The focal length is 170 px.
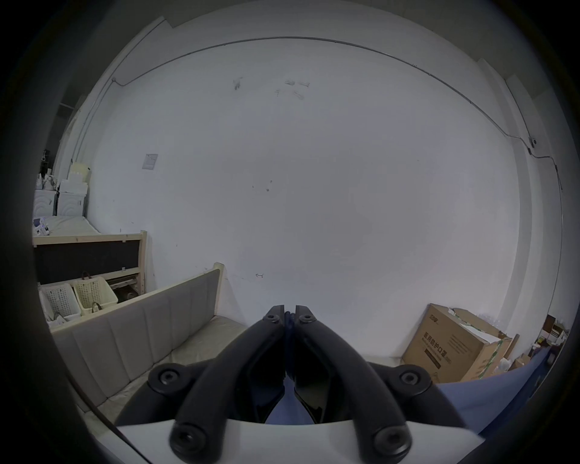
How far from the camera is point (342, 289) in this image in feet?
3.331

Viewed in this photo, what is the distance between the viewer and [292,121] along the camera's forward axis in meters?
1.043

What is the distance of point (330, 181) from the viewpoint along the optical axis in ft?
3.324

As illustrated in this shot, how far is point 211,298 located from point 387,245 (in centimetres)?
117.8

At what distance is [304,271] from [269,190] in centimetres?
55.9

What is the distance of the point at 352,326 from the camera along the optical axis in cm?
100.4

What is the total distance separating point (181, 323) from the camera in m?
0.684

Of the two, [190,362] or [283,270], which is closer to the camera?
[190,362]

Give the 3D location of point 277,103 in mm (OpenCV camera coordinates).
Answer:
(-99, -984, 1060)

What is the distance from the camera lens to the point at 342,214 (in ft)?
3.306

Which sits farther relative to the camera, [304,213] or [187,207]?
[187,207]

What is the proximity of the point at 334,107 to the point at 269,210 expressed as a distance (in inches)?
34.96

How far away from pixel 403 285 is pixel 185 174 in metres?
1.826

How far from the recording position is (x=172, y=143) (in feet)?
3.925

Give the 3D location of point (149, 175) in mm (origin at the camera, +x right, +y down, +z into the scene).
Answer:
(-1364, -558, 1235)

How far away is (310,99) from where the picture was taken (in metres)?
1.026

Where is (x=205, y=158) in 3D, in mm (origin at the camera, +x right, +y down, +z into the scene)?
(-655, -569, 1140)

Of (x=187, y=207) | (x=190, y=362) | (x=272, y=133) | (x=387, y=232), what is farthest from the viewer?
(x=187, y=207)

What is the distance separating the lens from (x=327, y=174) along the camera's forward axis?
39.94 inches

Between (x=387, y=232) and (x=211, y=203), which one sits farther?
(x=211, y=203)

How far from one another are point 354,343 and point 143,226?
206.1 centimetres

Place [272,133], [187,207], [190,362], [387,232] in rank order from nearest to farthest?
[190,362]
[387,232]
[272,133]
[187,207]

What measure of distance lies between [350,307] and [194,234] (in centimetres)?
121.2
